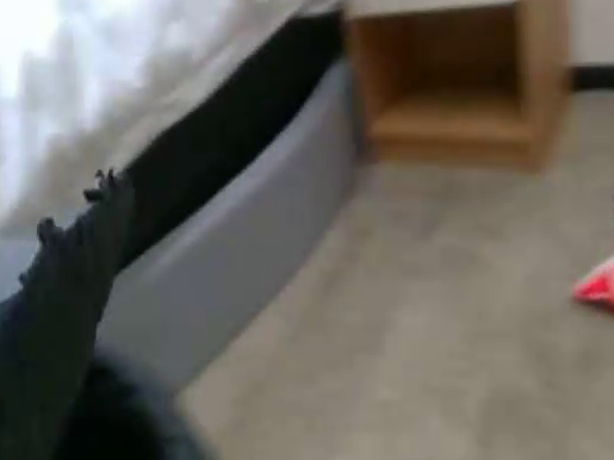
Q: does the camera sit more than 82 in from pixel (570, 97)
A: Nope.
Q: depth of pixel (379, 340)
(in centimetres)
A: It's roughly 95.4 cm from the lens.
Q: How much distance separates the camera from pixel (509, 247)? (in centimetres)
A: Its depth is about 102.5 cm.
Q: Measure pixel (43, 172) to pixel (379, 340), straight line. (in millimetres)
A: I'd say 535 mm.
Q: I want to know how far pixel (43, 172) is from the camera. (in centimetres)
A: Looks like 74.8 cm.
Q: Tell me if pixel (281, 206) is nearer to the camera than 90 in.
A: Yep.
